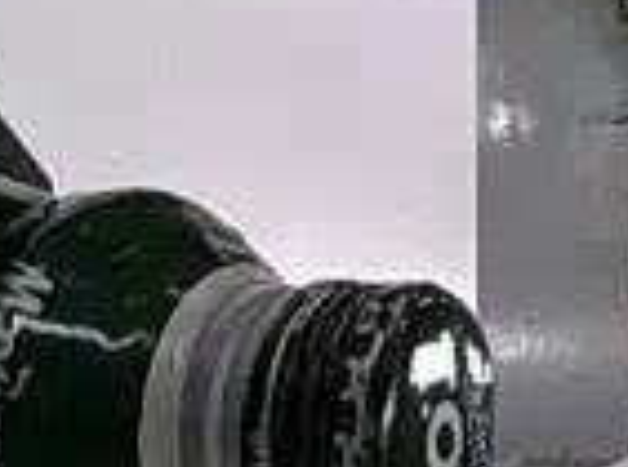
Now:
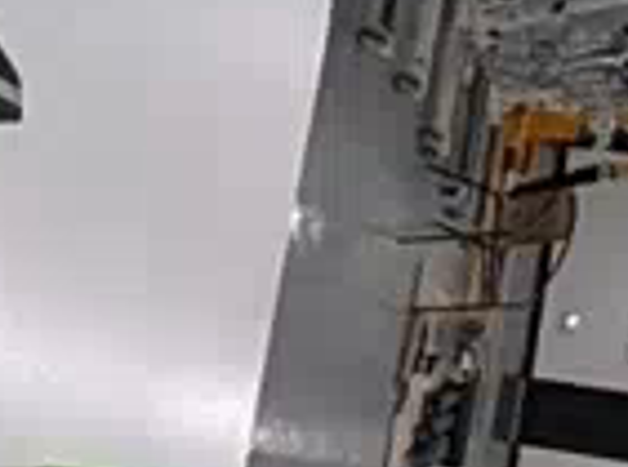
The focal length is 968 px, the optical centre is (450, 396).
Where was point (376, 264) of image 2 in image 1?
[596, 152]
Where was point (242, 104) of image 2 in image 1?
[365, 34]
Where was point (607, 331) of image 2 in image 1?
out of view
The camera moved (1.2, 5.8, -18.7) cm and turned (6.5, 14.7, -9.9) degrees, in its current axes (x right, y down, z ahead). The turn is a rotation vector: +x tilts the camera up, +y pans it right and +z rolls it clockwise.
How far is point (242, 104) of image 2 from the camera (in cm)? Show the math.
In image 1: (365, 34)
Lens distortion: small
Corrected for the turn = (365, 34) rotated by (-6.5, -14.7, 9.9) degrees = (169, 110)
Parallax in x = 169 - 242 = -73 px
Pixels from centre = 169 - 450 = -281 px
Depth = (focal length * move right - pixels from centre * move ahead) / parallax = (968 * 1.2 - (-281) * (-18.7)) / (-73) = (1161.6 - 5254.7) / (-73) = -4093.1 / (-73) = 56.1 cm
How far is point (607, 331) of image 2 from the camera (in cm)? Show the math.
In image 1: out of view, so can't triangulate
Depth ≈ 695.7 cm
